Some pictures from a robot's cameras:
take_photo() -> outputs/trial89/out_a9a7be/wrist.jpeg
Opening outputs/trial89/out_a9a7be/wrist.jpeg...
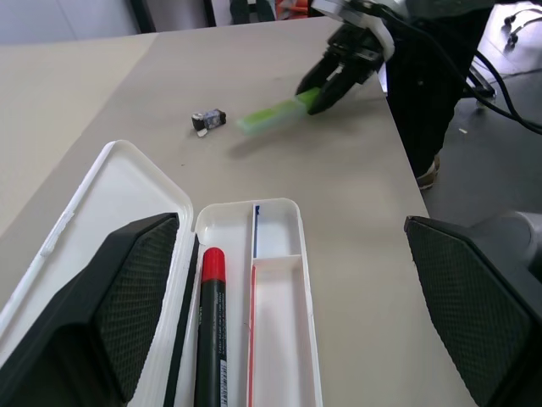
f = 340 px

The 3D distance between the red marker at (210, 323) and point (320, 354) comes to 0.071 metres.
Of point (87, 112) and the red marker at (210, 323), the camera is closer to the red marker at (210, 323).
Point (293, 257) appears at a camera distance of 0.247 metres.
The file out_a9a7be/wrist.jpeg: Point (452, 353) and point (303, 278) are 0.163 metres apart.
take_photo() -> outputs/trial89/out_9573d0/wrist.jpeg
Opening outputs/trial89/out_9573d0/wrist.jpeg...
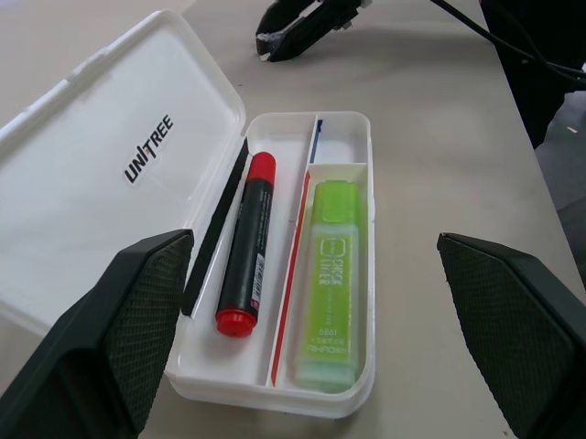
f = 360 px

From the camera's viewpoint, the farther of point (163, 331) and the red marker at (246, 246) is the red marker at (246, 246).
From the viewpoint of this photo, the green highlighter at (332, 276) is 0.175 metres away.
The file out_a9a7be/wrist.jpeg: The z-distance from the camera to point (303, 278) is 0.239 metres.
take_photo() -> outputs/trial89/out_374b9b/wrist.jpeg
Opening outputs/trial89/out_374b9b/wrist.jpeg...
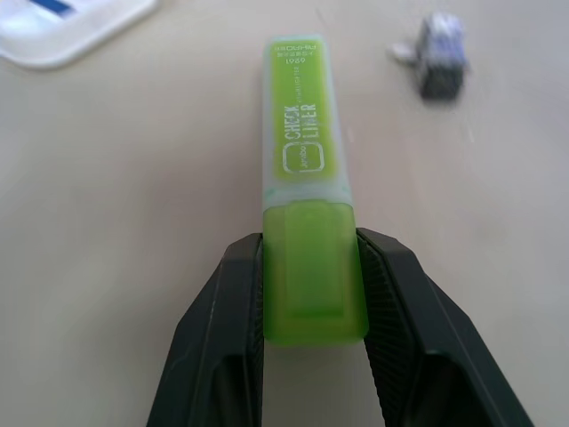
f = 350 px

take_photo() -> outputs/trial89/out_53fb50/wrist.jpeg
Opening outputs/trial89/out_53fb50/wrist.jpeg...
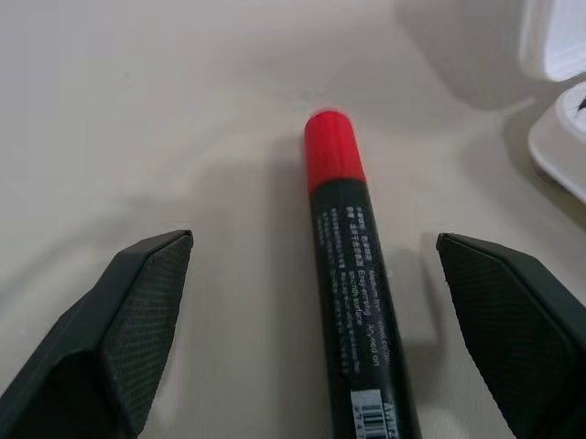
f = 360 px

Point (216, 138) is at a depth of 0.138 metres.
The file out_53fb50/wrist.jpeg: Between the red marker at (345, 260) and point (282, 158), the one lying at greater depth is point (282, 158).
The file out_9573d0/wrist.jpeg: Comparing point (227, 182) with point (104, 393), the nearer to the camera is point (104, 393).
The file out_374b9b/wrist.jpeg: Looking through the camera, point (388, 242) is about 0.081 metres away.
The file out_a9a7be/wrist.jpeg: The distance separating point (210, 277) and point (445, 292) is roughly 0.176 metres.
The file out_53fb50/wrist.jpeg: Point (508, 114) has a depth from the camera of 0.138 metres.
